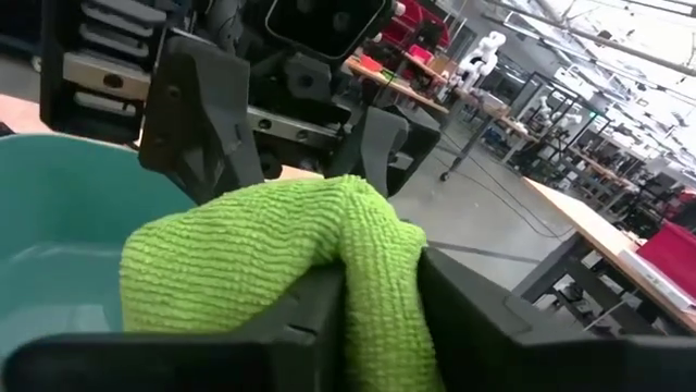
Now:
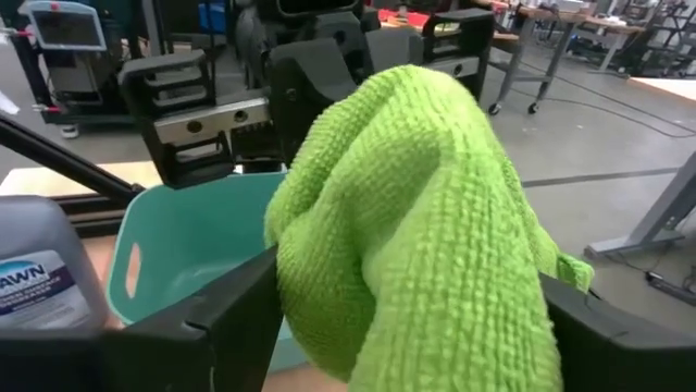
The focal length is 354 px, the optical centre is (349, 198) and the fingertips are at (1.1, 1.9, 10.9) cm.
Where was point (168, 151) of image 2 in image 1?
[66, 87]
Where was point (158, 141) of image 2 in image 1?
[60, 74]
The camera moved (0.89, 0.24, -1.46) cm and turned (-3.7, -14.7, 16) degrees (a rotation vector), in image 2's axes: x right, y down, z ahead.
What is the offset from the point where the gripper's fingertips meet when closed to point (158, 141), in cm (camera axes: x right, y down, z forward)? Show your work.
Match in image 1: (60, 74)
Lens distortion: small
Corrected for the turn = (60, 74) rotated by (3.7, 14.7, -16) degrees = (162, 132)
Parallax in y = 132 - 141 = -9 px, too small to triangulate
Estimated depth ≈ 15.1 cm
Right of the camera = (x - centre x) × depth / focal length = (158 - 349) × 15.1 / 354 = -8.1 cm
Down from the camera = (y - centre y) × depth / focal length = (141 - 198) × 15.1 / 354 = -2.4 cm
From the fingertips = (right, down, depth) - fingertips = (-8.1, -2.4, 15.1) - (1.1, 1.9, 10.9) = (-9.2, -4.3, 4.2) cm
Is that point where the fingertips would close? no
